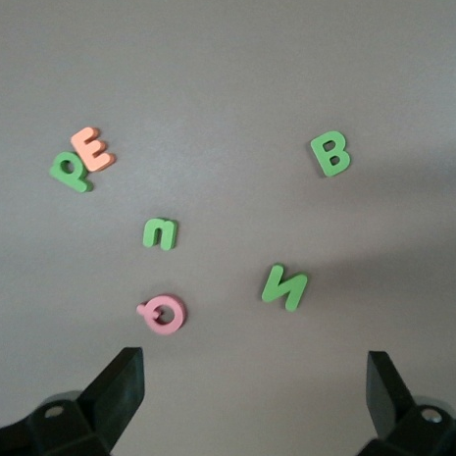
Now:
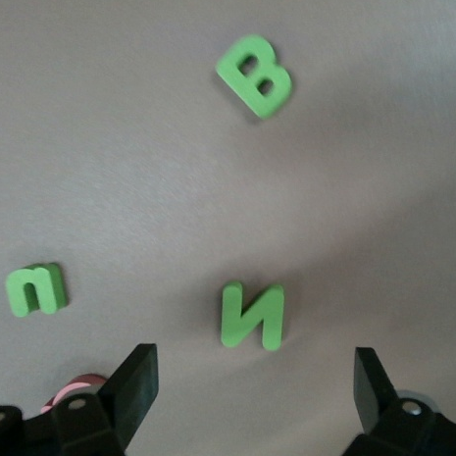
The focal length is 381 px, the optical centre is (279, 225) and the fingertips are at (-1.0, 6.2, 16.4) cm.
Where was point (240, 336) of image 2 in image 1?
[273, 297]
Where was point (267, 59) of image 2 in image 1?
[340, 145]
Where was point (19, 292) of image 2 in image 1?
[151, 232]
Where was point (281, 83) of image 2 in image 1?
[344, 160]
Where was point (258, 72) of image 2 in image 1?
[333, 150]
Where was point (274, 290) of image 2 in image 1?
[302, 275]
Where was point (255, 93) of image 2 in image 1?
[327, 161]
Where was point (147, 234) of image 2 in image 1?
[235, 222]
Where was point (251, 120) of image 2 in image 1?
[320, 175]
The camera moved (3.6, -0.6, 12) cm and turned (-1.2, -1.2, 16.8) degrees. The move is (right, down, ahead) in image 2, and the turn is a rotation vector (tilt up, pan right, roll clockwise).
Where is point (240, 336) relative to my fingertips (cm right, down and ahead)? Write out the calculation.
Match in image 1: (273, 297)
Lens distortion: small
Without the rotation = (273, 297) rotated by (1.2, 1.2, -16.8) degrees = (301, 286)
Parallax in x = 301 - 240 = 61 px
Pixels from centre = 301 - 279 = 22 px
Depth = (focal length · move right - pixels from centre · move ahead) / parallax = (381 · 3.6 - 22 · 12) / 61 = (1371.6 - 264) / 61 = 1107.6 / 61 = 18.2 cm
Right of the camera = (x - centre x) · depth / focal length = (240 - 279) · 18.2 / 381 = -1.9 cm
Down from the camera = (y - centre y) · depth / focal length = (336 - 225) · 18.2 / 381 = 5.3 cm
From the fingertips = (right, down, depth) - fingertips = (-1.9, 5.3, 18.2) - (-1.0, 6.2, 16.4) = (-0.9, -0.9, 1.8) cm
Is that point where the fingertips would close? no
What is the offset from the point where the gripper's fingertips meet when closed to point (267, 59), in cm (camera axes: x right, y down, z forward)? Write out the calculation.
Match in image 1: (340, 145)
Lens distortion: small
Without the rotation = (340, 145) rotated by (1.2, 1.2, -16.8) degrees = (321, 121)
Parallax in y = 121 - 59 = 62 px
Pixels from centre = 121 - 225 = -104 px
Depth = (focal length · move down - pixels from centre · move ahead) / parallax = (381 · (-0.6) - (-104) · 12) / 62 = (-228.6 - (-1248)) / 62 = 1019.4 / 62 = 16.4 cm
Right of the camera = (x - centre x) · depth / focal length = (267 - 279) · 16.4 / 381 = -0.5 cm
Down from the camera = (y - centre y) · depth / focal length = (59 - 225) · 16.4 / 381 = -7.1 cm
From the fingertips = (right, down, depth) - fingertips = (-0.5, -7.1, 16.4) - (-1.0, 6.2, 16.4) = (0.5, -13.3, 0.0) cm
Is that point where the fingertips would close? no
